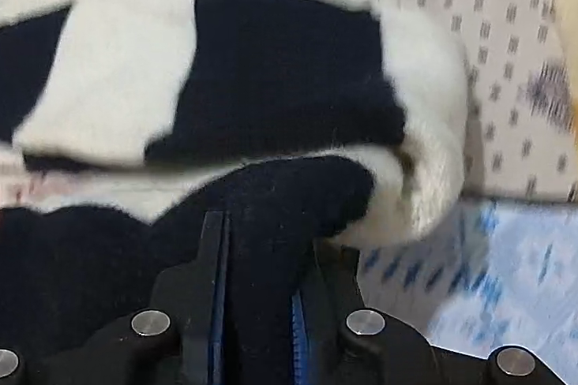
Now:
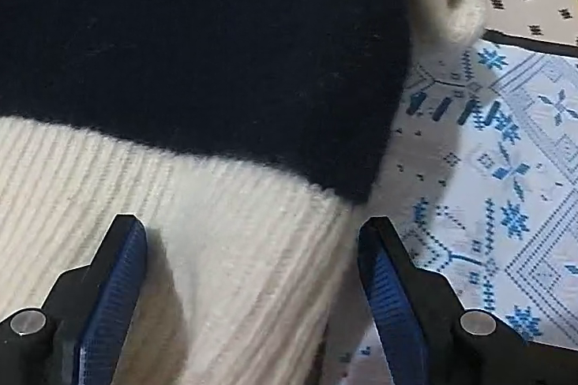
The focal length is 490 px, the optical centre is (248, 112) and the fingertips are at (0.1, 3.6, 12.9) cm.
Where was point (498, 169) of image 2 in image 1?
[479, 331]
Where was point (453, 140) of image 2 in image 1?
[441, 308]
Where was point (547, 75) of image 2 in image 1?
[537, 232]
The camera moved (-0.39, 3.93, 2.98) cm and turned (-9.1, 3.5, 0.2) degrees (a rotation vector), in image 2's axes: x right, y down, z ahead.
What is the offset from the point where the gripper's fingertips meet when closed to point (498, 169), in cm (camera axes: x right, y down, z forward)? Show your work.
Match in image 1: (479, 331)
Lens distortion: too large to triangulate
Estimated depth ~ 15.1 cm
Right of the camera ~ 8.5 cm
Down from the camera ~ 1.9 cm
Offset = (right, down, depth) - fingertips = (8.5, 1.9, 15.1) - (0.1, 3.6, 12.9) = (8.4, -1.7, 2.2) cm
Between the fingers? no
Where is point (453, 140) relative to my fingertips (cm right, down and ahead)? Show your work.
Match in image 1: (441, 308)
Lens distortion: too large to triangulate
Estimated depth ~ 15.7 cm
Right of the camera ~ 7.0 cm
Down from the camera ~ 1.0 cm
Offset = (right, down, depth) - fingertips = (7.0, 1.0, 15.7) - (0.1, 3.6, 12.9) = (6.9, -2.6, 2.8) cm
Between the fingers? no
